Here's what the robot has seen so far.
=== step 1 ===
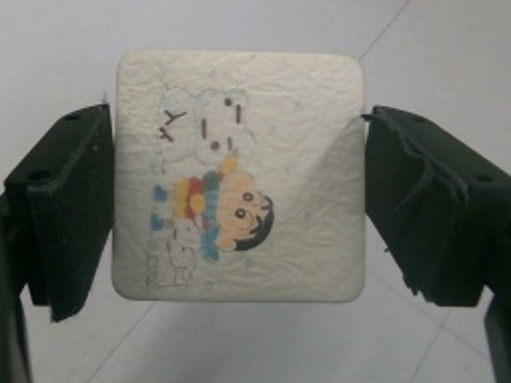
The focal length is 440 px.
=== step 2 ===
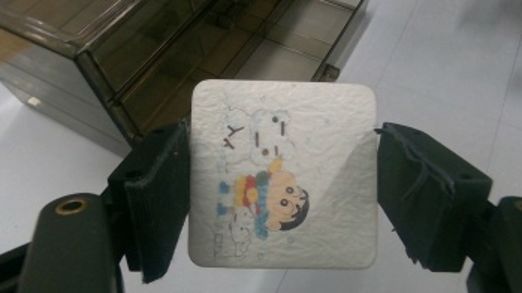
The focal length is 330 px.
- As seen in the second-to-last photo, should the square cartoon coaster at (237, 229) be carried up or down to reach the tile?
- down
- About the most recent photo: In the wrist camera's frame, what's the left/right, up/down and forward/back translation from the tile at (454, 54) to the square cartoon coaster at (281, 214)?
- 0.158 meters to the left, 0.117 meters down, 0.172 meters back
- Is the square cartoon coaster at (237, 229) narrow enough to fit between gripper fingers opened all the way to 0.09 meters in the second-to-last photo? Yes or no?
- yes
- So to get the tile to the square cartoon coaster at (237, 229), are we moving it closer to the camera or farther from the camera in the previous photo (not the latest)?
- closer
